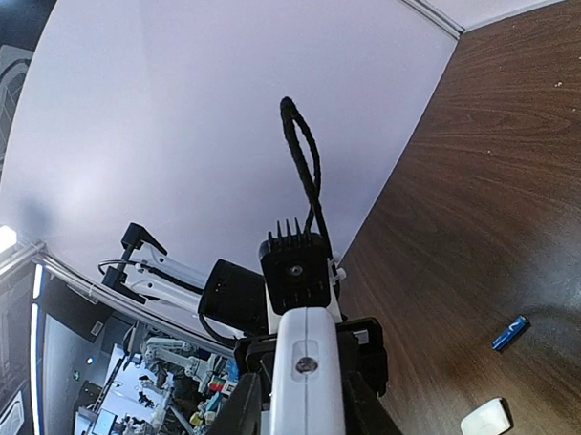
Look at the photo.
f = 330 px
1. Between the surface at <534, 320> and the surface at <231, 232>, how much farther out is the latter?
about 50.6 centimetres
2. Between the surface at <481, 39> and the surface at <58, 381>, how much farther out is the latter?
about 309.5 centimetres
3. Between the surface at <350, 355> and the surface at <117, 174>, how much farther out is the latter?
about 51.3 centimetres
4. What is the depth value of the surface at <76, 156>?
about 66.6 centimetres
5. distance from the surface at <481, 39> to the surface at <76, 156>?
about 94.1 centimetres
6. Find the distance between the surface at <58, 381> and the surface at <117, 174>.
about 497.4 centimetres
